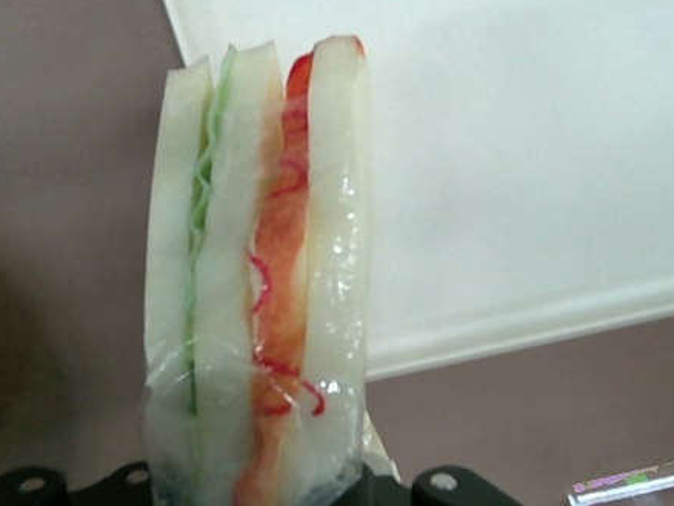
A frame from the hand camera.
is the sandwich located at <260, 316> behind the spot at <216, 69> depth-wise nope
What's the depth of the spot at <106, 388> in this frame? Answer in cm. about 32.0 cm
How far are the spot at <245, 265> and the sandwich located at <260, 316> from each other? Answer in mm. about 10 mm
